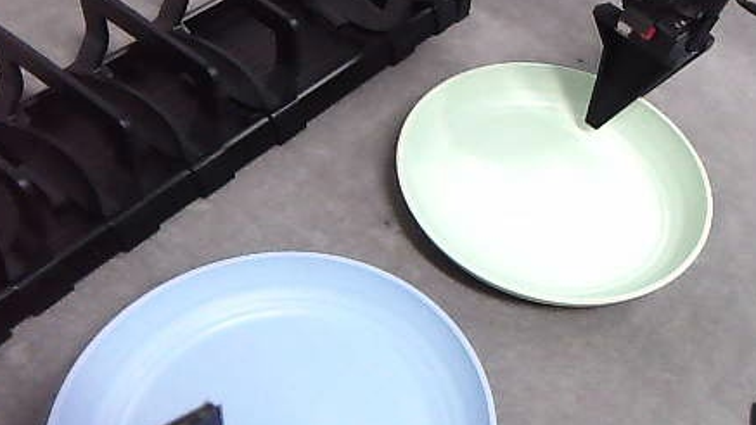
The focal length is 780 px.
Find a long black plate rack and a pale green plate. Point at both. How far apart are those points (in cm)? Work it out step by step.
Long black plate rack: at (70, 171), depth ≈ 42.7 cm
Pale green plate: at (566, 213), depth ≈ 50.2 cm
Gap across the image ≈ 27.7 cm
Depth gap = 50.2 − 42.7 = 7.5 cm
Total distance = √(gap across the image² + depth gap²) = √(27.7² + 7.5²) = 28.7 cm
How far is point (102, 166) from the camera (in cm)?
43.3
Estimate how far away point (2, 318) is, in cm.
38.7
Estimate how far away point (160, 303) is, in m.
0.393
